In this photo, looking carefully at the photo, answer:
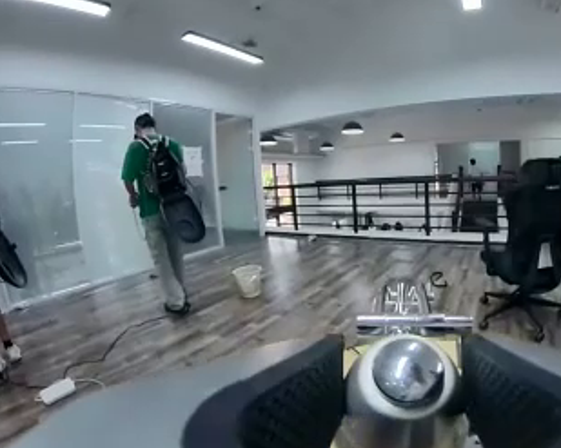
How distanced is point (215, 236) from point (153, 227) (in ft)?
8.052

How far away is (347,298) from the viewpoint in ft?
7.906

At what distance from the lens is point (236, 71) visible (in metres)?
4.893

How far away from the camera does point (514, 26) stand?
213.5 centimetres

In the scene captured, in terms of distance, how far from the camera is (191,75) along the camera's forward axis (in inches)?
171.51

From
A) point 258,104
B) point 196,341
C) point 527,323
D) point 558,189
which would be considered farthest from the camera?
point 258,104

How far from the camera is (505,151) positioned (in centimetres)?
381.3

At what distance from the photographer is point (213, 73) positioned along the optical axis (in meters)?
4.605

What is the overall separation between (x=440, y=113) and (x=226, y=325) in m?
4.880

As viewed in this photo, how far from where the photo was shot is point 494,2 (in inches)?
85.78

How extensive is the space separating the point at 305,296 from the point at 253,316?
51.8 cm

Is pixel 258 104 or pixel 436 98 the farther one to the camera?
pixel 258 104

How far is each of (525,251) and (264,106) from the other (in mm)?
5141

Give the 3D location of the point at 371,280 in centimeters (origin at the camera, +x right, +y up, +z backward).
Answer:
(89.4, -59.8, -271.3)

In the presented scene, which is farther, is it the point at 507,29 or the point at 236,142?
the point at 236,142

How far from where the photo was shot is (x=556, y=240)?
104.1 cm

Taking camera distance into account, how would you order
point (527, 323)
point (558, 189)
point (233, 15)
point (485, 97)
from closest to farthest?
point (558, 189) → point (527, 323) → point (485, 97) → point (233, 15)

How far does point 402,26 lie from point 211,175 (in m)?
3.859

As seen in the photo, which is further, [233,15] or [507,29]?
[233,15]

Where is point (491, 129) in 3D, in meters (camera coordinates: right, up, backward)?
(3.885, 1.844, -3.955)

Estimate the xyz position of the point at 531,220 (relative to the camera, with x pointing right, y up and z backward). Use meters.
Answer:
(1.336, -0.009, -1.071)

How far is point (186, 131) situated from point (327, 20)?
9.295 feet

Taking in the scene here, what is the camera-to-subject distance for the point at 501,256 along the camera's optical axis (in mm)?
1324
